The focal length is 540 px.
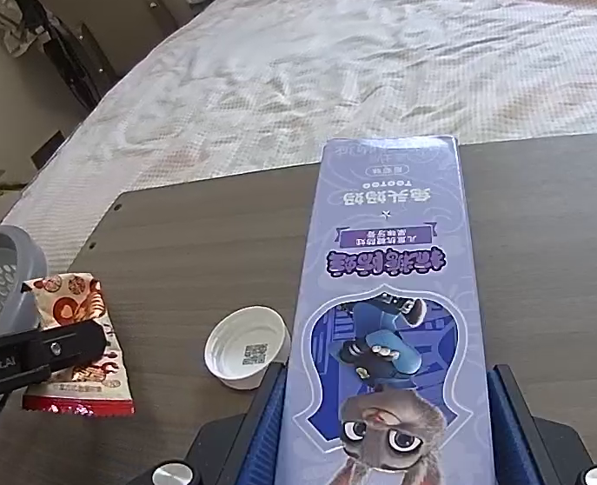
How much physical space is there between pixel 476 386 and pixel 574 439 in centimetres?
2.4

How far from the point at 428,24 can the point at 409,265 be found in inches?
26.64

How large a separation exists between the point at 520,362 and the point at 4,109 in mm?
1822

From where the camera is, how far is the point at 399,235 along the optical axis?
134mm

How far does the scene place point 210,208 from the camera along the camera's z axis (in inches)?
13.89

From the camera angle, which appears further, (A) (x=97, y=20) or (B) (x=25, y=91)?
(B) (x=25, y=91)

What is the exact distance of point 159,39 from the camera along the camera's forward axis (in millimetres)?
1392

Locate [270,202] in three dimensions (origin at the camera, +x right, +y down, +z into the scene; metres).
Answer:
(-0.018, -0.025, 0.333)

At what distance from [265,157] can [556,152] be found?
0.36m

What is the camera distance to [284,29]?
89.9 centimetres

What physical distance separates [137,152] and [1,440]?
1.709 feet

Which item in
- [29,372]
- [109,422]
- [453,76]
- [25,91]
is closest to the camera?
[29,372]

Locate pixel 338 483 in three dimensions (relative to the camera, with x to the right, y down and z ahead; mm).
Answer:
(6, 46, 95)

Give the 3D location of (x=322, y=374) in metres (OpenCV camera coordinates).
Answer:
(0.005, 0.028, 0.112)

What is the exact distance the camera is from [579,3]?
0.62 m

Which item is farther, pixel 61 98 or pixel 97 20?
pixel 61 98

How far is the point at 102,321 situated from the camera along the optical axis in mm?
260

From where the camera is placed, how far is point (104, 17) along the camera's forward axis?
1.36 metres

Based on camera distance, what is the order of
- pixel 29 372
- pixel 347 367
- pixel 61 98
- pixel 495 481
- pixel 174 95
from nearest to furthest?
1. pixel 495 481
2. pixel 347 367
3. pixel 29 372
4. pixel 174 95
5. pixel 61 98

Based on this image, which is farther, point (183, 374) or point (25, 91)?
point (25, 91)

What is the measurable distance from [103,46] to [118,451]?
4.830ft

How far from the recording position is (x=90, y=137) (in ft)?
2.80

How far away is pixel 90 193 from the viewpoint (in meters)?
0.69
